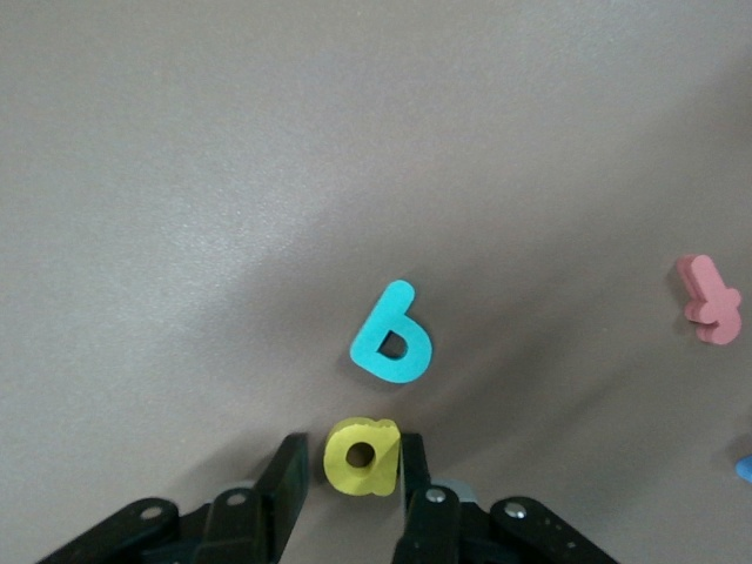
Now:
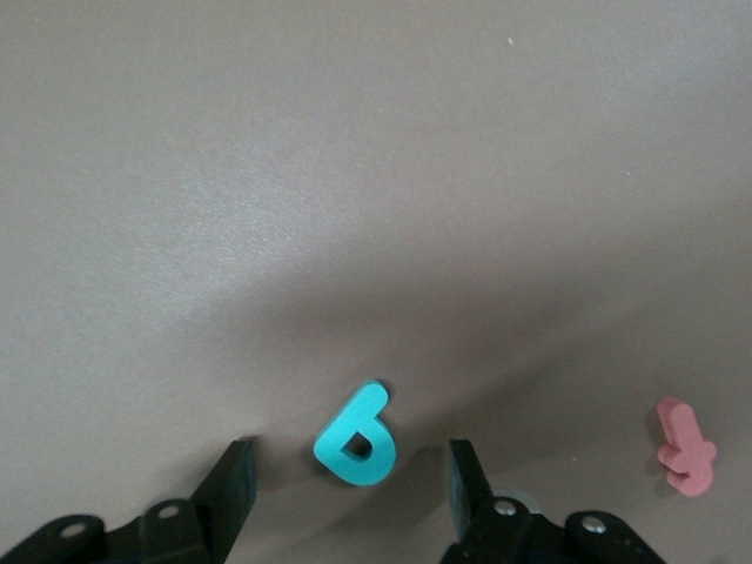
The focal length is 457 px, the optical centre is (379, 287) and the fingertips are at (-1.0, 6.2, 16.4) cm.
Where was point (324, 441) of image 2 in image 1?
[359, 342]
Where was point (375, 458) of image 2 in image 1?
[412, 353]
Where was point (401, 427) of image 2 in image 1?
[432, 321]
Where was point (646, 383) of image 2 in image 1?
[662, 246]
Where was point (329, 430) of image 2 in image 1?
[362, 331]
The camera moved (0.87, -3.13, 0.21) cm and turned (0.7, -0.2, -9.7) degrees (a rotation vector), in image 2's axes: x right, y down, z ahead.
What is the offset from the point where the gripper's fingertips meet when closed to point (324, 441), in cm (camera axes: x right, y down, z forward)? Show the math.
Match in image 1: (359, 342)
Lens distortion: small
Without the rotation = (359, 342) rotated by (-0.7, 0.2, 9.7) degrees = (351, 344)
Disparity in y = 344 - 441 = -97 px
Pixels from centre = 344 - 287 = 57 px
Depth = (focal length · move down - pixels from centre · move ahead) / disparity = (457 · (-3.13) - 57 · 0.21) / (-97) = (-1430.41 - 11.97) / (-97) = -1442.38 / (-97) = 14.9 cm
Right of the camera = (x - centre x) · depth / focal length = (324 - 379) · 14.9 / 457 = -1.8 cm
Down from the camera = (y - centre y) · depth / focal length = (441 - 287) · 14.9 / 457 = 5.0 cm
From the fingertips = (right, down, depth) - fingertips = (-1.8, 5.0, 14.9) - (-1.0, 6.2, 16.4) = (-0.8, -1.2, -1.5) cm
Between the fingers? maybe
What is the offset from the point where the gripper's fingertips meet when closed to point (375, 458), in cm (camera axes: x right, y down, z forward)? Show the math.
Match in image 1: (412, 353)
Lens distortion: small
Without the rotation = (412, 353) rotated by (-0.7, 0.2, 9.7) degrees = (402, 363)
Disparity in y = 363 - 458 = -95 px
Pixels from centre = 363 - 287 = 76 px
Depth = (focal length · move down - pixels from centre · move ahead) / disparity = (457 · (-3.13) - 76 · 0.21) / (-95) = (-1430.41 - 15.96) / (-95) = -1446.37 / (-95) = 15.2 cm
Right of the camera = (x - centre x) · depth / focal length = (375 - 379) · 15.2 / 457 = -0.1 cm
Down from the camera = (y - centre y) · depth / focal length = (458 - 287) · 15.2 / 457 = 5.7 cm
From the fingertips = (right, down, depth) - fingertips = (-0.1, 5.7, 15.2) - (-1.0, 6.2, 16.4) = (0.9, -0.5, -1.2) cm
Between the fingers? yes
